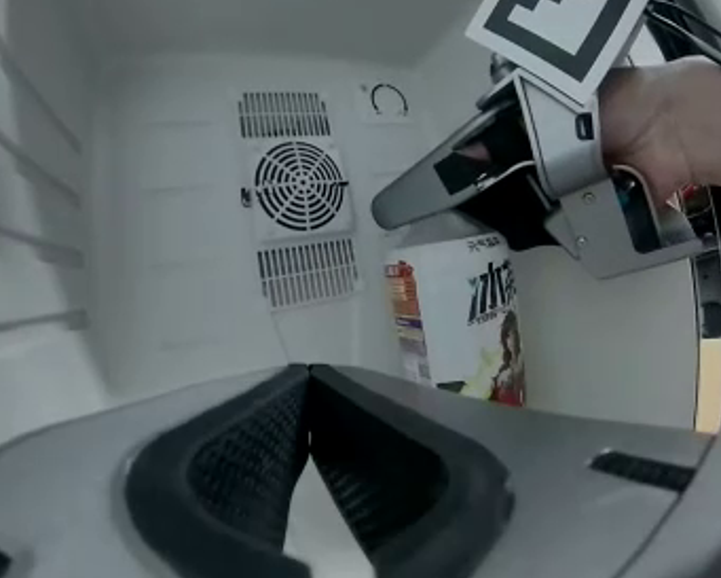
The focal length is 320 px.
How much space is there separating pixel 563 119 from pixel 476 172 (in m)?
0.051

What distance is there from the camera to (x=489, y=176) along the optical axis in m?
0.155

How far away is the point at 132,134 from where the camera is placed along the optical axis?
193 millimetres

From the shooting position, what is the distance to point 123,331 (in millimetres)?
198

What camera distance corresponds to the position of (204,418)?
0.077 meters

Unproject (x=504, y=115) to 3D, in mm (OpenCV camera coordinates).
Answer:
(75, -83, 141)

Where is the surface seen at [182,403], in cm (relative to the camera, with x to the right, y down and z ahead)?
(-4.8, 3.4, 8.3)

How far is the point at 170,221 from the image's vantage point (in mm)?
216

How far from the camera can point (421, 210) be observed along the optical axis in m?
0.180

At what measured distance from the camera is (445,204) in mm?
171

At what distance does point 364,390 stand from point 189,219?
20.7cm

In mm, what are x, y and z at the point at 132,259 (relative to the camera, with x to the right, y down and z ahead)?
(-167, -15, 200)

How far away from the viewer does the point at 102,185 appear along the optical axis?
0.186m

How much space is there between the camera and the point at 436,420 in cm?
8.5
